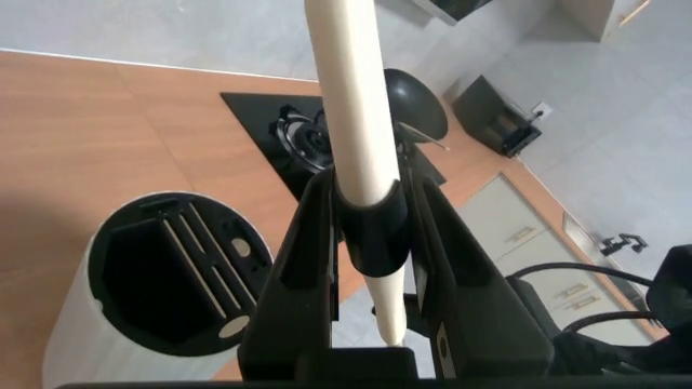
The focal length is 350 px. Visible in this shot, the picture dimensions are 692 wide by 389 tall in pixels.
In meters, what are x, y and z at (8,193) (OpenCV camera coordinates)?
(-0.385, -0.007, 0.395)

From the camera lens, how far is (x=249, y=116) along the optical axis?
78.5 cm

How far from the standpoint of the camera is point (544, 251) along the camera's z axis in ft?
5.12

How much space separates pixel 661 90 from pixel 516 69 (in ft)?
2.13

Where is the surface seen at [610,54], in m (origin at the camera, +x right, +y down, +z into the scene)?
(1.306, -0.716, 1.691)

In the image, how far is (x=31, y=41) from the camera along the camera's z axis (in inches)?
20.78

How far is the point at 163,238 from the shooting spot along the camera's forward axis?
0.892 feet

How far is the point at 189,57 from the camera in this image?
0.75 m

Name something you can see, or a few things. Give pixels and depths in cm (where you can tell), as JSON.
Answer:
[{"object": "spatula", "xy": [351, 108]}, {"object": "black hob", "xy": [292, 123], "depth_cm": 76.5}]

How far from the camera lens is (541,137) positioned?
75.05 inches

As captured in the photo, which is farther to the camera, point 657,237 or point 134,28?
point 657,237

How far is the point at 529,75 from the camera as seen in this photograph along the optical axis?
189.6cm

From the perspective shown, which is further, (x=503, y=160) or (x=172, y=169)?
(x=503, y=160)

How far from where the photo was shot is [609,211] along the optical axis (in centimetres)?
173.8

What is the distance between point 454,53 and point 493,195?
2.208 feet

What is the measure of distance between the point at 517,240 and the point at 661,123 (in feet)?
2.87

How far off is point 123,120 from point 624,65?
6.924 ft

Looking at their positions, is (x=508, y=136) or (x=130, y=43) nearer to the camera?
(x=130, y=43)
